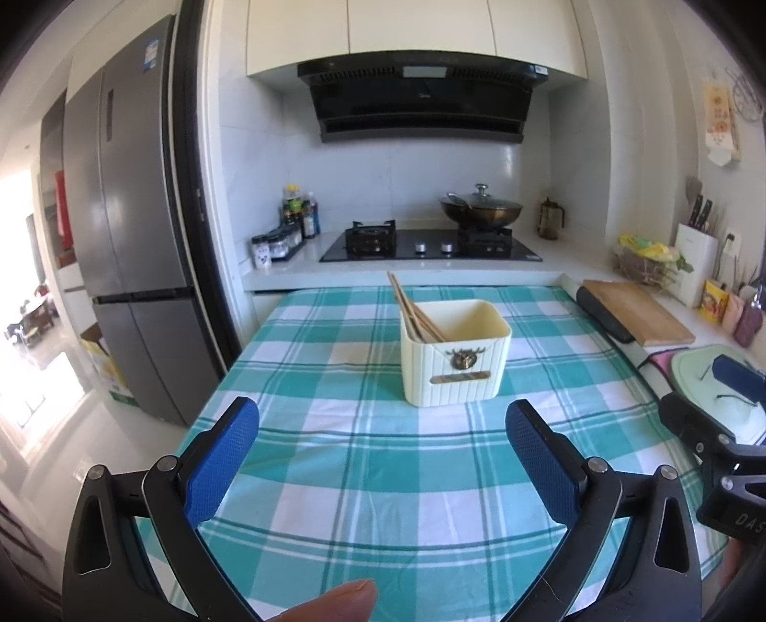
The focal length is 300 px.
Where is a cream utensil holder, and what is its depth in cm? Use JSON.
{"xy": [458, 370], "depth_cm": 42.5}
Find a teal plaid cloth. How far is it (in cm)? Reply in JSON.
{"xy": [354, 482], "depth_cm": 34.4}
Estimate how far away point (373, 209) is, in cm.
132.4
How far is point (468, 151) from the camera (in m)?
1.16
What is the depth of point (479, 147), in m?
1.14
